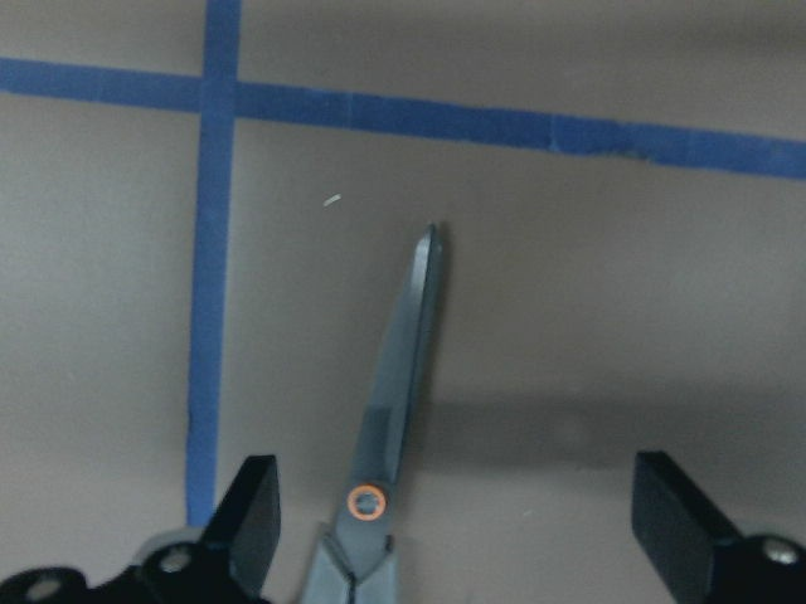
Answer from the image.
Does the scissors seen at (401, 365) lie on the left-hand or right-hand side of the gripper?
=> left
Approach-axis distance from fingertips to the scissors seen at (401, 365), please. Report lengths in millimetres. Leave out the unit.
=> 12
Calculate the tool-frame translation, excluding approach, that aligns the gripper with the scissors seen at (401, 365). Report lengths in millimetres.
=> left 14, then up 39
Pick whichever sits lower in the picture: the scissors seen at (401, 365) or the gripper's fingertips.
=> the gripper's fingertips
